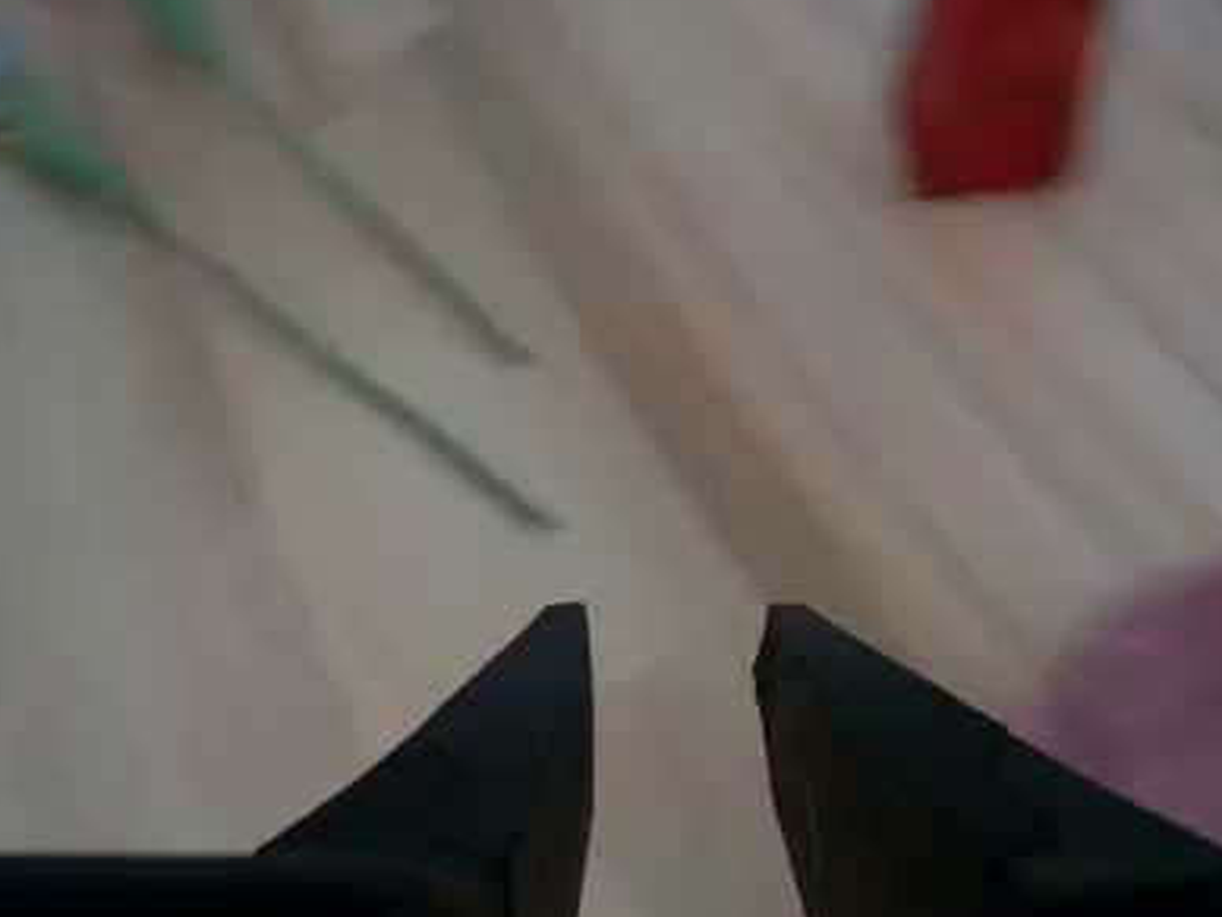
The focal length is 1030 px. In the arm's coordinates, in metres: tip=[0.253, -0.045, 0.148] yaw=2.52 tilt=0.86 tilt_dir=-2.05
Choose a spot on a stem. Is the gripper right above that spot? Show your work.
Stem: pixel (303, 341)
Going straight down, the gripper lands at: (741, 851)
Offset right in the image ≈ -0.133 m
Offset up in the image ≈ 0.161 m
Image right, in the arm's axes = (cos(yaw), sin(yaw)) = (cos(2.52), sin(2.52)) = (-0.813, 0.582)
Image up, in the arm's axes = (-sin(yaw), cos(yaw)) = (-0.582, -0.813)
Move = offset right * image right + offset up * image up = -0.133 * (-0.813, 0.582) + 0.161 * (-0.582, -0.813) = (0.014, -0.208) m
New position = tip + move = (0.253, -0.045) + (0.014, -0.208) = (0.267, -0.253) m
Length of the move = sqrt(0.014^2 + (-0.208)^2) = 0.208 m
Lined up (within 0.02 m)? 0.208 >= 0.02, so no
